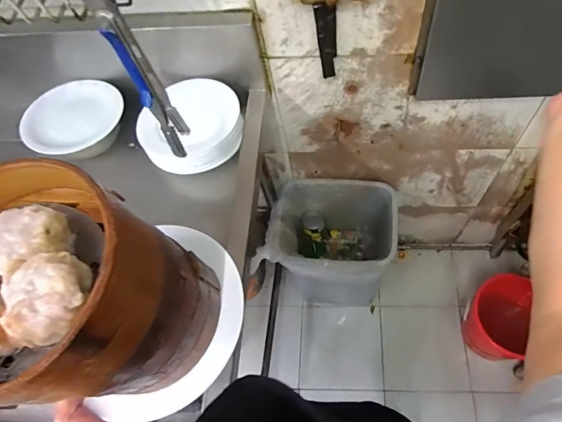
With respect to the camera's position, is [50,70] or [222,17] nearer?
[222,17]

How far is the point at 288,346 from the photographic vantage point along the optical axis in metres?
1.32

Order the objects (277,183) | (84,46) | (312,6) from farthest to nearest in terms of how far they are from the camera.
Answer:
(277,183)
(84,46)
(312,6)

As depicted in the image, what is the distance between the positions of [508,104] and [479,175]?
0.924ft

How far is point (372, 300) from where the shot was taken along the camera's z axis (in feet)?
4.51

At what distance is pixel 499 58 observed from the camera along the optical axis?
2.314 feet

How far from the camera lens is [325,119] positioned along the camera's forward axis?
903 mm

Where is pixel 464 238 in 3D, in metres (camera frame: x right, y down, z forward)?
(0.721, 0.108, 1.351)

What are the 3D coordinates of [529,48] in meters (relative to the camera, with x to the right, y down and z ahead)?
(0.482, -0.313, 0.674)

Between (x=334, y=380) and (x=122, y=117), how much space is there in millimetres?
1067

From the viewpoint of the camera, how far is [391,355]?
1.31 meters

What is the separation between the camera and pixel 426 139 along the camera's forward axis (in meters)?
0.93

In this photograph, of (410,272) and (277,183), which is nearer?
(277,183)

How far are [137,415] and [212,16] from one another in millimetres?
668

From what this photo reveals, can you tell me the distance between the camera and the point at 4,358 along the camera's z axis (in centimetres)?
22.8

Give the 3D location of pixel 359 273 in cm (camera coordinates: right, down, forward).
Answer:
(21.8, 17.2, 96.4)

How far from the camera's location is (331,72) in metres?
0.76

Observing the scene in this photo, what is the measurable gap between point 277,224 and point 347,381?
677 mm

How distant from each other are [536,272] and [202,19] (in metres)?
0.70

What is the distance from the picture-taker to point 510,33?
0.67 m

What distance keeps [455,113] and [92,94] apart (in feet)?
2.58

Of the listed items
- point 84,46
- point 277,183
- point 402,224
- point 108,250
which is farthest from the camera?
point 402,224

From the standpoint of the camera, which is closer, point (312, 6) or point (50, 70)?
point (312, 6)
